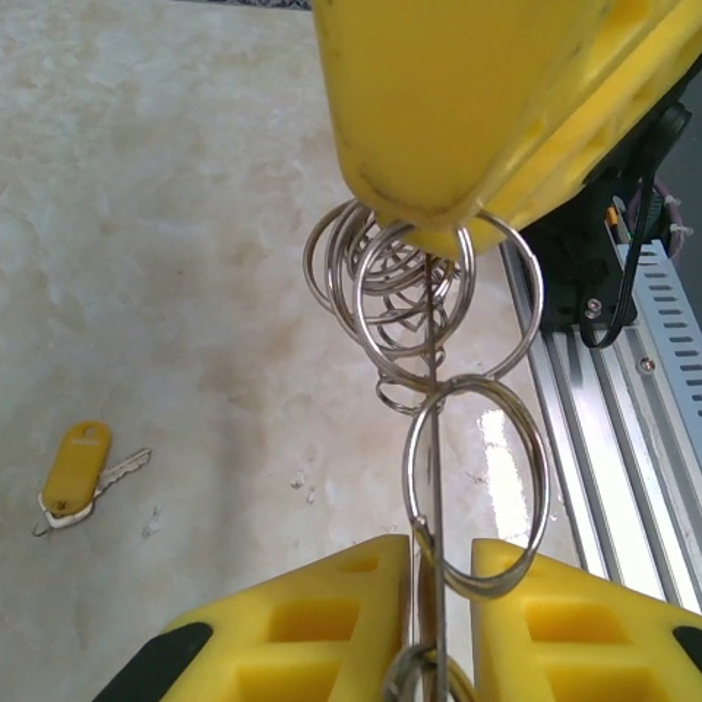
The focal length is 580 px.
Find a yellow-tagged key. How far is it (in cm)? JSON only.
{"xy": [69, 490], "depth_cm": 27.4}
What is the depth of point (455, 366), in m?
0.353
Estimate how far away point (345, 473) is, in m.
0.309
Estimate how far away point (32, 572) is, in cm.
26.1
